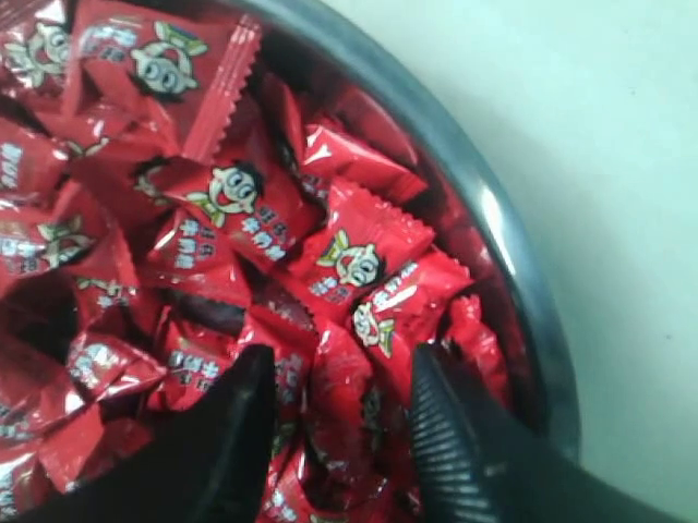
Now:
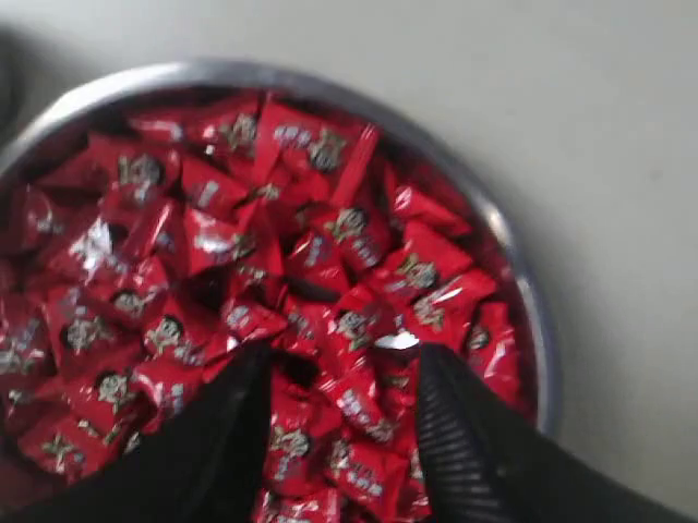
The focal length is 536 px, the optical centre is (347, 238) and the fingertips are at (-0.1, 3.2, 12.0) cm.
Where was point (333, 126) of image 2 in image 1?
[176, 21]
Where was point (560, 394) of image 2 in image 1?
[575, 434]
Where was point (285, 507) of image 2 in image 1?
out of view
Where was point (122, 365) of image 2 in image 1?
out of view
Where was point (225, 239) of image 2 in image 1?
[29, 234]
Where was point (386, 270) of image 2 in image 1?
[305, 263]
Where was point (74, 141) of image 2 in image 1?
out of view
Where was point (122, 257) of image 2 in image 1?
out of view
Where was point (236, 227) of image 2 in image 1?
[43, 212]
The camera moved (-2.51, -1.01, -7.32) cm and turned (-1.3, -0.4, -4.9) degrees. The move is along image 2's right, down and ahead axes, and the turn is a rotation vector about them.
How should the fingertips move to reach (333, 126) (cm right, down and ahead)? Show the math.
Match in image 1: (176, 21)
Lens distortion: small
With the camera's turn undone = (176, 21) rotated by (1.3, 0.4, 4.9) degrees = (198, -7)
Parallax in x = 198 - 333 = -135 px
Pixels from centre = 198 - 347 = -149 px
Depth = (focal length × move right - pixels from centre × move ahead) / parallax = (536 × (-2.51) - (-149) × (-7.32)) / (-135) = (-1345.36 - 1090.68) / (-135) = -2436.04 / (-135) = 18.0 cm
Right of the camera = (x - centre x) × depth / focal length = (333 - 347) × 18.0 / 536 = -0.5 cm
Down from the camera = (y - centre y) × depth / focal length = (126 - 238) × 18.0 / 536 = -3.8 cm
Offset = (right, down, depth) - fingertips = (-0.5, -3.8, 18.0) - (-0.1, 3.2, 12.0) = (-0.4, -7.0, 6.0) cm
Between the fingers? no
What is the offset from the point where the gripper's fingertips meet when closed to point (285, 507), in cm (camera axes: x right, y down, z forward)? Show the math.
Match in image 1: out of view, so can't triangulate
Depth ≈ 20.4 cm
Right of the camera ≈ -2.3 cm
Down from the camera ≈ 10.1 cm
Offset = (right, down, depth) - fingertips = (-2.3, 10.1, 20.4) - (-0.1, 3.2, 12.0) = (-2.2, 6.9, 8.4) cm
Between the fingers? no
